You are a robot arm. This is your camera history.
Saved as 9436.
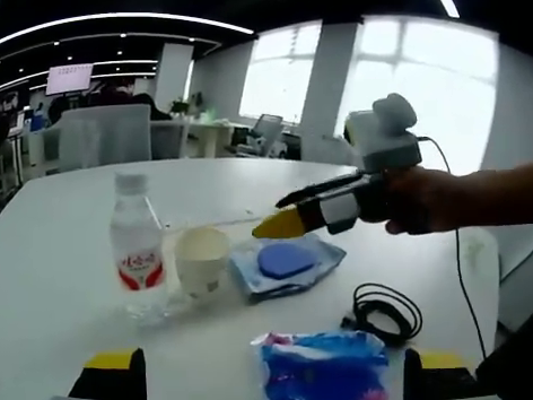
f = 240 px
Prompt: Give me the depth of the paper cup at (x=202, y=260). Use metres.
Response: 0.25 meters

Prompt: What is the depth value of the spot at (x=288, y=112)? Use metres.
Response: 3.81 meters

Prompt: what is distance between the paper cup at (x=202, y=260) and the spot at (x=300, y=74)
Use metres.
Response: 3.96 meters

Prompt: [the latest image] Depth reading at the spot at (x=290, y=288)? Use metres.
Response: 0.33 meters

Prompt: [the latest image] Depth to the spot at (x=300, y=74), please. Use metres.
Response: 3.54 meters

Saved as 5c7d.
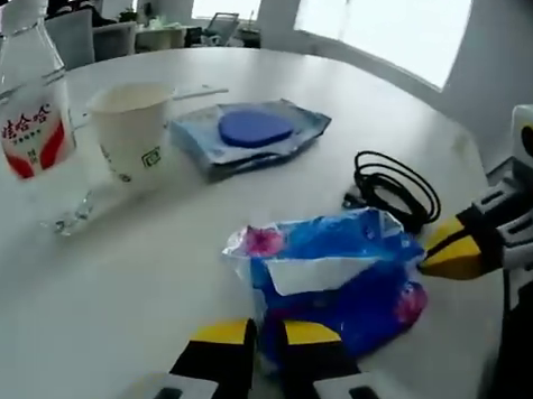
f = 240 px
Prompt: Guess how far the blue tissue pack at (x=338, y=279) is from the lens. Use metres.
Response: 0.11 meters

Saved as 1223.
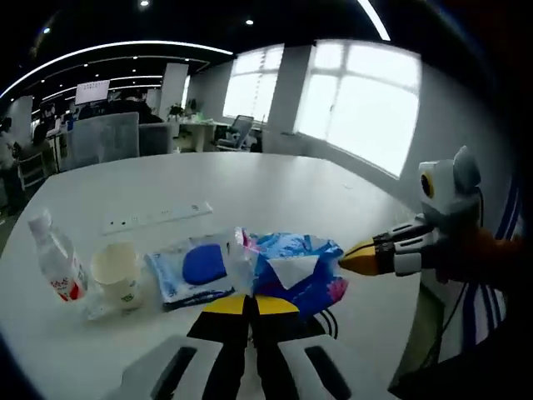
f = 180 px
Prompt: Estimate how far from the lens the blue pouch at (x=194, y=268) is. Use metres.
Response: 0.28 meters

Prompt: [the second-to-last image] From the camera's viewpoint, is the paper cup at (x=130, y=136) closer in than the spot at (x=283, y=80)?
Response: yes

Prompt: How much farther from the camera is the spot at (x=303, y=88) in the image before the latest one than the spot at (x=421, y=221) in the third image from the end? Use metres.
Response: 0.29 meters

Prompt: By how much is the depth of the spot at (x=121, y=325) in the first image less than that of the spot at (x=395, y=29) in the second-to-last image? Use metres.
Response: 1.42 meters

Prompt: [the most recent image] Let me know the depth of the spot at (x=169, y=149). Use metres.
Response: 1.28 meters

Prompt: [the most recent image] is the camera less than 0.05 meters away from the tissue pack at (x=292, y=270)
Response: no

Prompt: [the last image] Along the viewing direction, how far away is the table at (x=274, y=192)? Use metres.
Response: 0.63 meters

